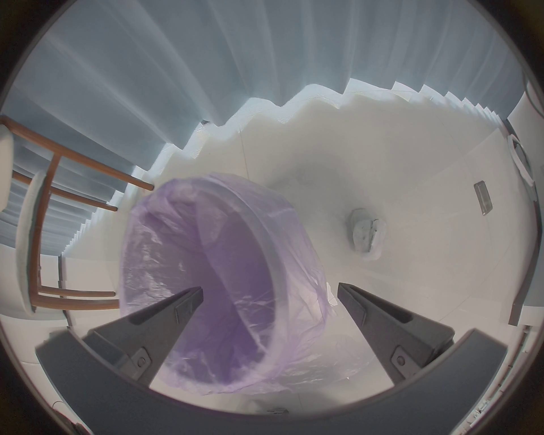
Assess if the surface at 357,191 is at a larger distance from the camera than the surface at 140,217. (yes/no) Answer: Yes
Of the two, the surface at 190,95 and the surface at 399,282, which one is farther back? Answer: The surface at 190,95
Does the camera see the surface at 168,174 from a shorter distance than the surface at 358,223? (yes/no) Answer: No
What's the distance to the surface at 306,125 from the camera position? Answer: 37.3 cm
